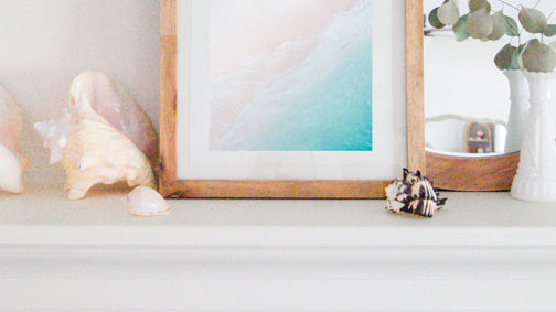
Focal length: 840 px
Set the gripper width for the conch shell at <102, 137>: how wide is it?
141 millimeters.
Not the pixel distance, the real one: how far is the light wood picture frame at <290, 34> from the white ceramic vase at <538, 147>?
324 millimeters.
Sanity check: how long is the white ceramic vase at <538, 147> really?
151 millimeters.
